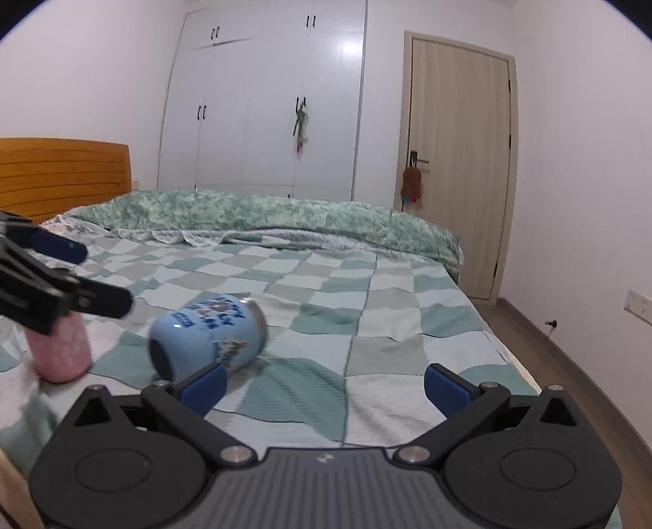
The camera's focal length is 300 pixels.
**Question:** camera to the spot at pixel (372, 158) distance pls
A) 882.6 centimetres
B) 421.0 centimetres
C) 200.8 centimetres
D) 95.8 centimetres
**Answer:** C

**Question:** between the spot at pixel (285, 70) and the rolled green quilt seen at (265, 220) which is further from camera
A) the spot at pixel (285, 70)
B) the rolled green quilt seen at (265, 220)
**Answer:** A

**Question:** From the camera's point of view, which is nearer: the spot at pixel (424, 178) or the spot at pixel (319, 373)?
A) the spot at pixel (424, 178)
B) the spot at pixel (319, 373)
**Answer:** B

